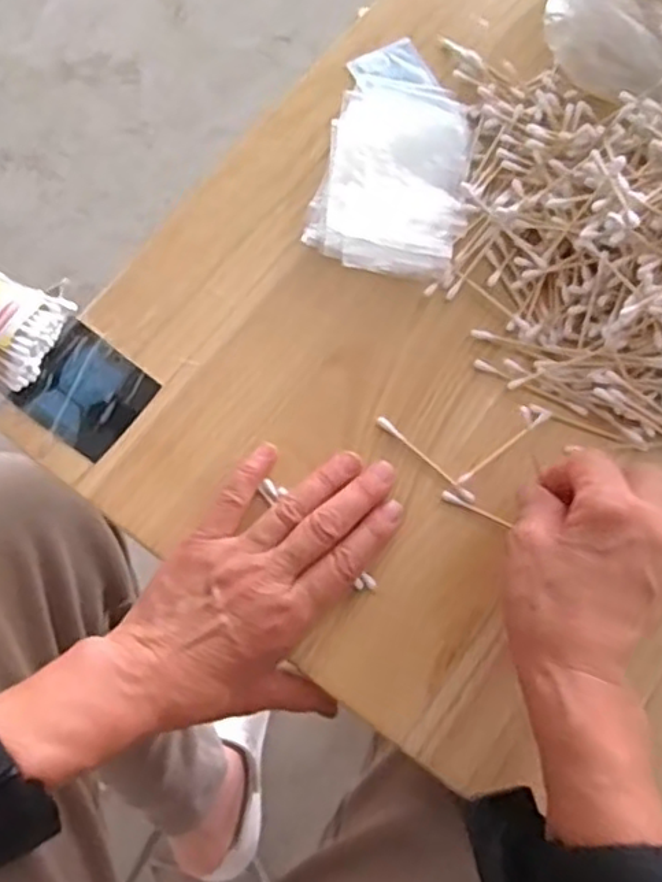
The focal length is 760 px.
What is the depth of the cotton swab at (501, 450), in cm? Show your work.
Endpoints: (452, 484), (548, 411)
Real size ≈ 7.1 cm
Apparent size = √((548 - 452)² + (484 - 411)²) = 121 px
Depth = focal length × real size / apparent size = 760 × 7.1 / 121 = 44.6 cm
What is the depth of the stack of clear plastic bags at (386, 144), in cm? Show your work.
Endpoints: (408, 38), (347, 267)
Real size ≈ 15.2 cm
Apparent size = √((408 - 347)² + (267 - 38)²) = 237 px
Depth = focal length × real size / apparent size = 760 × 15.2 / 237 = 48.7 cm
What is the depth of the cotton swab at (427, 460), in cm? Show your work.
Endpoints: (376, 417), (472, 502)
Real size ≈ 7.5 cm
Apparent size = √((472 - 376)² + (502 - 417)²) = 128 px
Depth = focal length × real size / apparent size = 760 × 7.5 / 128 = 44.5 cm
